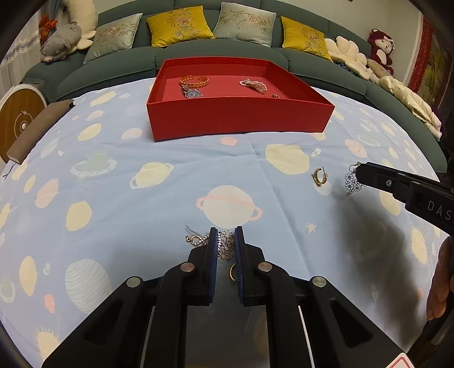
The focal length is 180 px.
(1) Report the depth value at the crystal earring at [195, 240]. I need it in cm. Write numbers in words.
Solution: Thirteen centimetres.
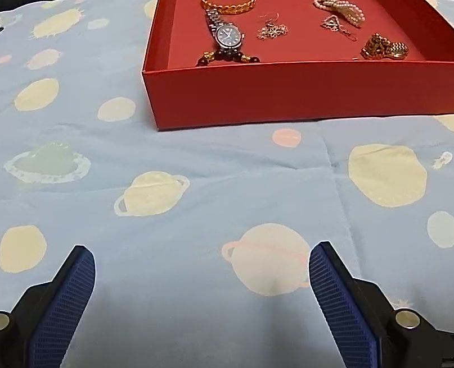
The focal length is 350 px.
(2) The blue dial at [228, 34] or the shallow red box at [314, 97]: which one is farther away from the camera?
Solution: The blue dial.
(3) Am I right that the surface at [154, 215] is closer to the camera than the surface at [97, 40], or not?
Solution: Yes.
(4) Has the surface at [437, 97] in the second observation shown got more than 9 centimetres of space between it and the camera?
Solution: Yes.
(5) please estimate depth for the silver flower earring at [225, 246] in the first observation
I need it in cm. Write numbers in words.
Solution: Twelve centimetres.
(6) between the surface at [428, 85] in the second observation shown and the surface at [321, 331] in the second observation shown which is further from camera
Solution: The surface at [428, 85] in the second observation shown.
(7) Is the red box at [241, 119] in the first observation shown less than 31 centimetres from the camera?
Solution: Yes.
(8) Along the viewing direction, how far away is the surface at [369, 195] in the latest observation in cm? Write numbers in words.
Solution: Nineteen centimetres.
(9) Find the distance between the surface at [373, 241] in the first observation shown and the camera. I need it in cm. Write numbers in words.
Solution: Thirteen centimetres.
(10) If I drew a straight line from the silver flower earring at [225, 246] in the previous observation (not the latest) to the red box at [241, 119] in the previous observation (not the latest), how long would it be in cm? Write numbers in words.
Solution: Fourteen centimetres.
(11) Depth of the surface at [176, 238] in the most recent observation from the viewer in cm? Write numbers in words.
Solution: Eighteen centimetres.
